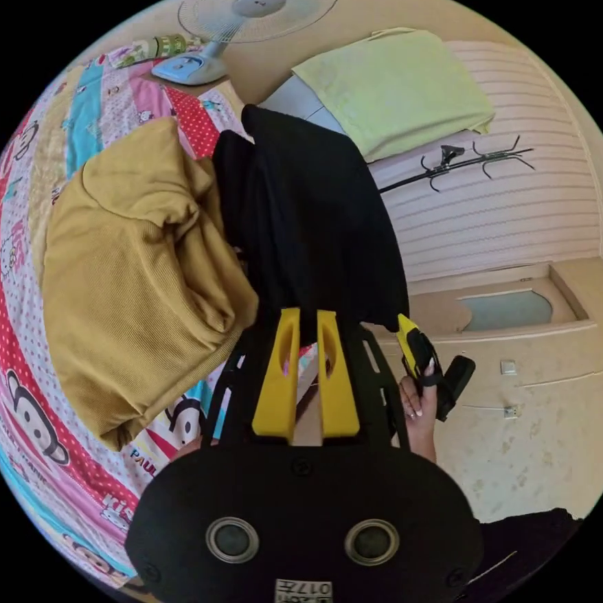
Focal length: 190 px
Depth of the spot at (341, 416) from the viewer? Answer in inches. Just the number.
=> 2.5
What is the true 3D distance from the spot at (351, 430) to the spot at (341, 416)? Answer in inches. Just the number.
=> 0.3
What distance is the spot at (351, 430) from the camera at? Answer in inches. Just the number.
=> 2.3
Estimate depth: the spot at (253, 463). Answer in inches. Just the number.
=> 1.7
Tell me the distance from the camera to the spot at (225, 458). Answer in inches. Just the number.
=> 1.7
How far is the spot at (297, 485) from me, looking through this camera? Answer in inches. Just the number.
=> 1.5
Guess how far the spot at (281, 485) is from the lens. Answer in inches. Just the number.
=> 1.5
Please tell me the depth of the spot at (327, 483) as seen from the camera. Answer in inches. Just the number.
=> 1.5
